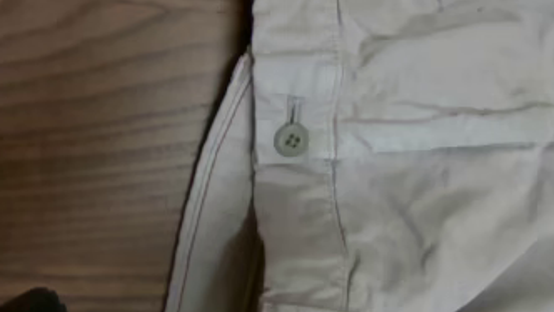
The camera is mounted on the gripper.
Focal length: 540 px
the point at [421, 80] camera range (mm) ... 283
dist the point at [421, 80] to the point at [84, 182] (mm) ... 174
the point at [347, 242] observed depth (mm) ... 267
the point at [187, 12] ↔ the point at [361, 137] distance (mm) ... 105
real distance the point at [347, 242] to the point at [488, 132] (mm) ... 103
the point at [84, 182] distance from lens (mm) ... 253
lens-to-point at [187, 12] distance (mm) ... 261
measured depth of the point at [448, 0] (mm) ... 291
